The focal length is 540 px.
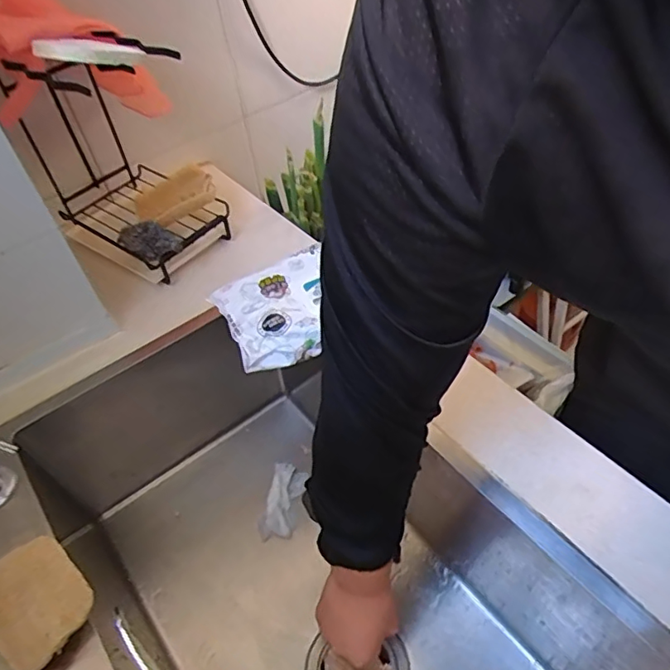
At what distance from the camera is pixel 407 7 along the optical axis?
7.30 inches

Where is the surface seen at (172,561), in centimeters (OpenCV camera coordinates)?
(-19.9, 27.8, 66.0)

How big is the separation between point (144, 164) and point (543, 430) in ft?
2.193

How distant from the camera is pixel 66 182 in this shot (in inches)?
29.16

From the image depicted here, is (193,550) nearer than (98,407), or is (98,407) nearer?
(98,407)

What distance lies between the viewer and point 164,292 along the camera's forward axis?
68.7 cm

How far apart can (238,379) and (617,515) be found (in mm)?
485

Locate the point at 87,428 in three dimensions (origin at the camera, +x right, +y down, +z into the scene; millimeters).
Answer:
(-282, 107, 614)

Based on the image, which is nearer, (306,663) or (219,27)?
(306,663)

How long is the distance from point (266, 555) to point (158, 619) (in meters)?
0.137

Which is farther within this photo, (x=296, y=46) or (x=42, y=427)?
(x=296, y=46)

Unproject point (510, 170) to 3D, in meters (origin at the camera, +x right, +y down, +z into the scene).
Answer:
(0.065, -0.061, 0.199)

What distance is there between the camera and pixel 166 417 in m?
0.689

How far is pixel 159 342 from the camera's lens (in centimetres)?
62.2

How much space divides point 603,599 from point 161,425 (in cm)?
52.0

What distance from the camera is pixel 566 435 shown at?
19.49 inches

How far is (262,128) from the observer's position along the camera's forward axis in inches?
35.54

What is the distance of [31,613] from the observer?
403 mm

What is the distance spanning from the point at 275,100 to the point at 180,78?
6.65 inches

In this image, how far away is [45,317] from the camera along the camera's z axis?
57.8cm

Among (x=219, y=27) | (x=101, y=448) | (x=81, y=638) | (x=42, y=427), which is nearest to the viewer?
(x=81, y=638)

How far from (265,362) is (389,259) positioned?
348 mm

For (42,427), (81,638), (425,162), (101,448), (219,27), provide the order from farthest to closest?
(219,27)
(101,448)
(42,427)
(81,638)
(425,162)
